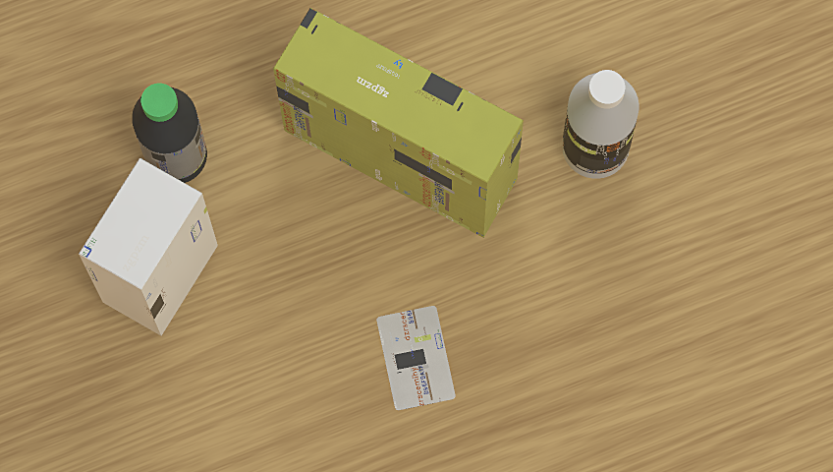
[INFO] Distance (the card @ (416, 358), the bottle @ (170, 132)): 1 foot
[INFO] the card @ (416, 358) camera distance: 7 feet
